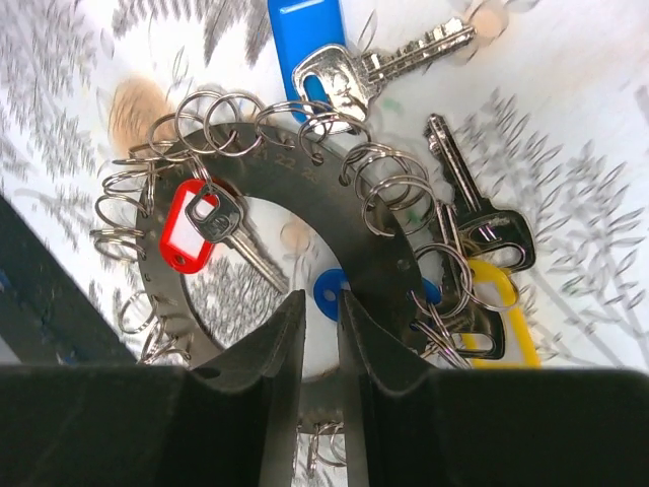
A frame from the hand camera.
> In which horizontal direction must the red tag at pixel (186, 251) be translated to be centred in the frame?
Right
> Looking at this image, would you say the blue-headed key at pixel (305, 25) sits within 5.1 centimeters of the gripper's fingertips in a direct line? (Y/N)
N
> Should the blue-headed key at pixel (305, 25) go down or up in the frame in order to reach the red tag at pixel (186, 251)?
Down
